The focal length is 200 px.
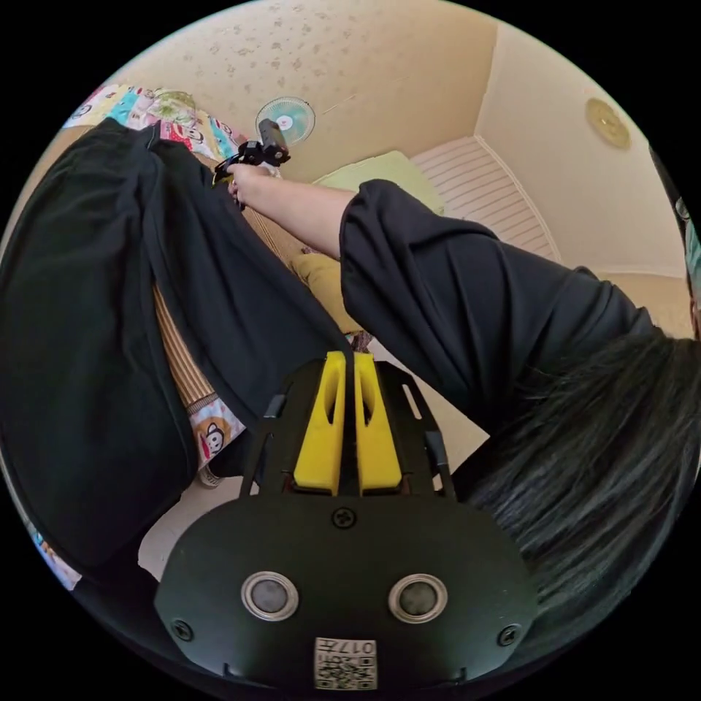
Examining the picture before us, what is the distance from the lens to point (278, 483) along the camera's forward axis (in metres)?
0.06

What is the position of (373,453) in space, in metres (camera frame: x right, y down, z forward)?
(0.007, 0.034, 0.070)

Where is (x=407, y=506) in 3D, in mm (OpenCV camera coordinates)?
(15, 42, 48)

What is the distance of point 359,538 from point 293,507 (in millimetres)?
20

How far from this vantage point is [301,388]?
94mm

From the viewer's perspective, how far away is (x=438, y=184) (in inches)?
74.87

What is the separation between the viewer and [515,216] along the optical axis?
5.942ft

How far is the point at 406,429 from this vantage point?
3.07 inches

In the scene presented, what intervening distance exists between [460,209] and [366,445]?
2.97 meters

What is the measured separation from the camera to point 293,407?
8.5 centimetres

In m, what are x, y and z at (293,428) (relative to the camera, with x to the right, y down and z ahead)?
(-0.024, 0.028, 0.076)

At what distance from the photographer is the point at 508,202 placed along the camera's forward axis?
1.77 meters

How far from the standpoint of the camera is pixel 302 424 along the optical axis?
0.256ft

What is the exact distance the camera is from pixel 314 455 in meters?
0.07
